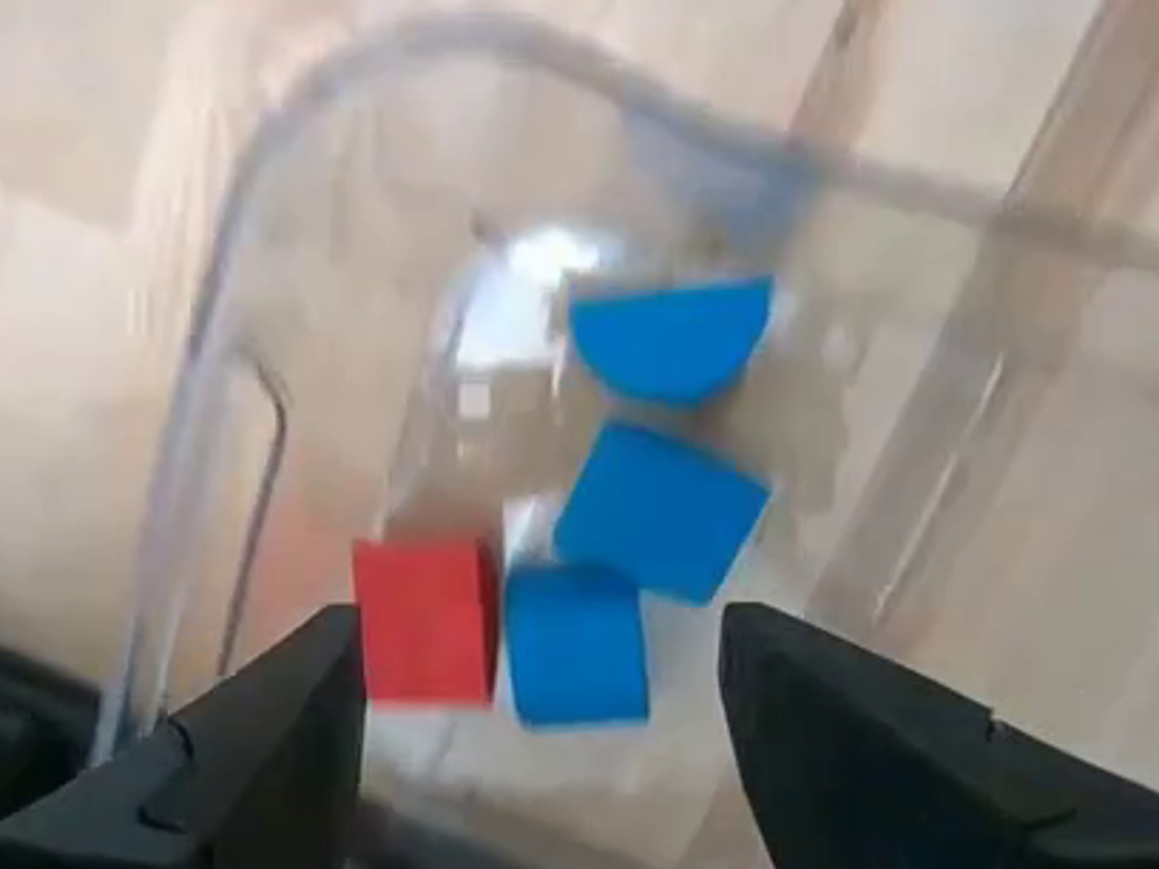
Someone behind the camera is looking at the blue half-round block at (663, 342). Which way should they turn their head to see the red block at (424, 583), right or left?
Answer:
left
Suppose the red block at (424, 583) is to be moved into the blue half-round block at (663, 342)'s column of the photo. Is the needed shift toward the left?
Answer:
no
